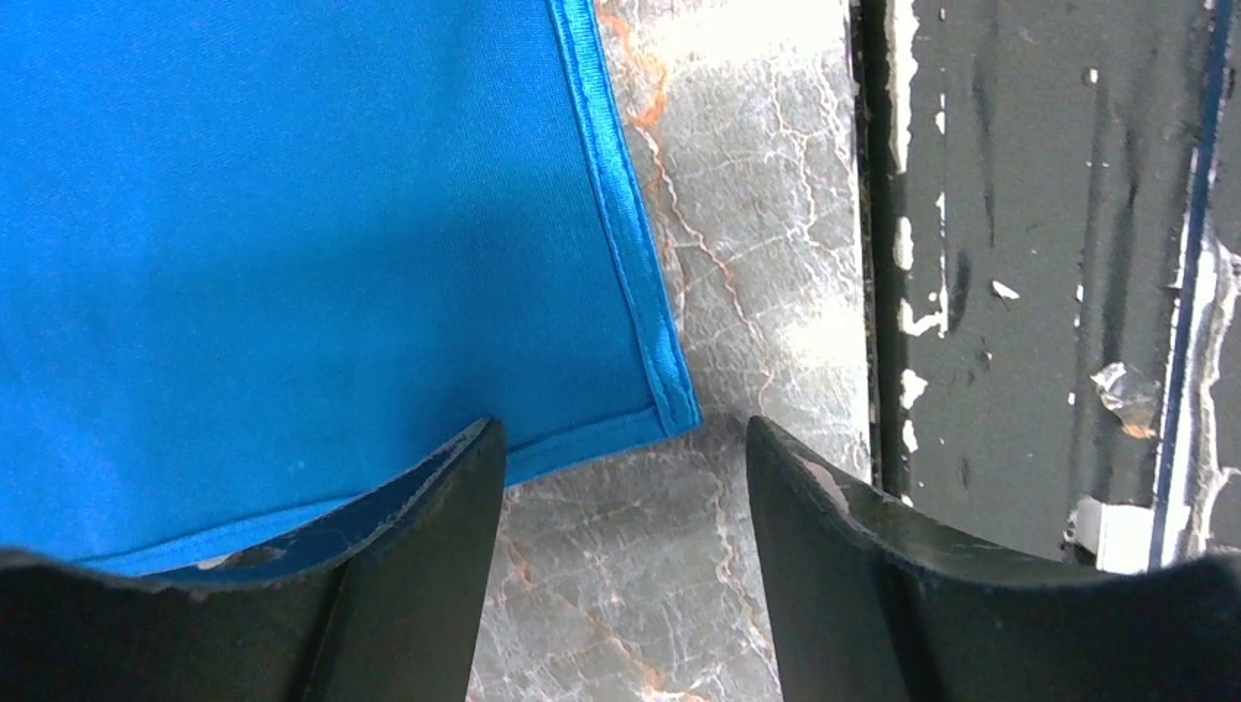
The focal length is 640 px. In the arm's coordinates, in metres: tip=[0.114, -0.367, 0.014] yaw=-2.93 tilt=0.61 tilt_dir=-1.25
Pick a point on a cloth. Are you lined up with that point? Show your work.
Cloth: pixel (330, 266)
Where the gripper would land if lowered straight down: (622, 429)
Gap right in the picture ~ -0.066 m
Gap up in the picture ~ 0.039 m
Picture right, in the arm's axes = (cos(yaw), sin(yaw)) = (cos(-2.93), sin(-2.93)) = (-0.978, -0.210)
Picture up, in the arm's axes = (-sin(yaw), cos(yaw)) = (0.210, -0.978)
Move = gap right * picture right + gap up * picture up = -0.066 * (-0.978, -0.210) + 0.039 * (0.210, -0.978) = (0.073, -0.024) m
New position = tip + move = (0.114, -0.367) + (0.073, -0.024) = (0.187, -0.391) m
Distance to move = sqrt(0.073**2 + (-0.024)**2) = 0.077 m
Lined up (within 0.02 m)? 0.077 >= 0.02, so no
